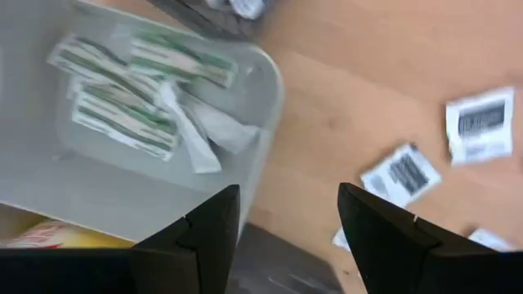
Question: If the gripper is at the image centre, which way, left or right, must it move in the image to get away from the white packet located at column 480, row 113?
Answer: left

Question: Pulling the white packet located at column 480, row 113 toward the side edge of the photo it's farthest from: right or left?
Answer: left

